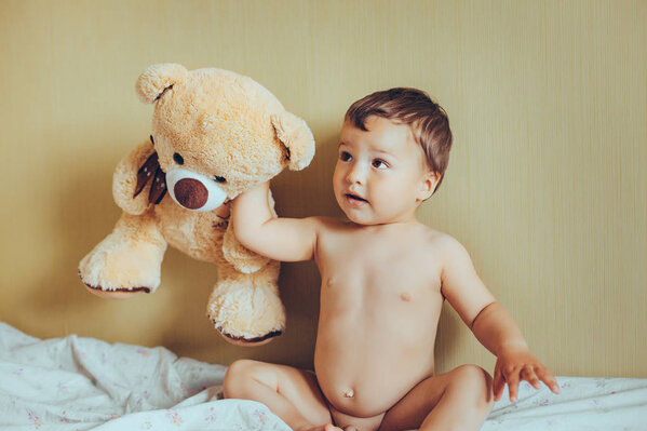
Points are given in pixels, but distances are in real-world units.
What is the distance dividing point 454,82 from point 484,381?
1.96 feet

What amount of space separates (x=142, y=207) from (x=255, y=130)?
1.10ft

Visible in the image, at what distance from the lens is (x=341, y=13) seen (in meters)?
1.11

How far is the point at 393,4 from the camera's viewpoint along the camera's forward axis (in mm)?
1087

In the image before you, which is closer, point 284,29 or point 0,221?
point 284,29

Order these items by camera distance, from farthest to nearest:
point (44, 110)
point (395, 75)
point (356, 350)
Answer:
point (44, 110) → point (395, 75) → point (356, 350)

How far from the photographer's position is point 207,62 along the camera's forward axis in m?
1.19

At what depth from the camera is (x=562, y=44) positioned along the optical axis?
1.03 metres

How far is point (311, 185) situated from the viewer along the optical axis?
1.15 meters

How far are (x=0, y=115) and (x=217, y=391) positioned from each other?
929mm

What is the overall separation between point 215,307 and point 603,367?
0.82 meters

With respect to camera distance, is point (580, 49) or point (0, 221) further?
point (0, 221)

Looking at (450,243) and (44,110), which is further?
(44,110)

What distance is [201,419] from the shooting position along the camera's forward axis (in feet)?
2.95

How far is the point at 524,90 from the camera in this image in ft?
3.44

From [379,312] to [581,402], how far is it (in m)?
0.43

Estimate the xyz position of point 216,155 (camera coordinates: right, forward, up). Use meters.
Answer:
(-0.18, 0.88, 0.10)

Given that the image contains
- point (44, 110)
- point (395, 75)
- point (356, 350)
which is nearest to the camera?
point (356, 350)

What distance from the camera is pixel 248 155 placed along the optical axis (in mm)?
887

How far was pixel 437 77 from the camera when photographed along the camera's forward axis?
1078 millimetres

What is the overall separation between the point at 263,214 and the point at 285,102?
1.00ft

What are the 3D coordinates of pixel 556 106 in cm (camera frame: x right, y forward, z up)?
(48, 104, 22)

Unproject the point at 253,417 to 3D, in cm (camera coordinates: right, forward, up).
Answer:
(-12, 89, -35)
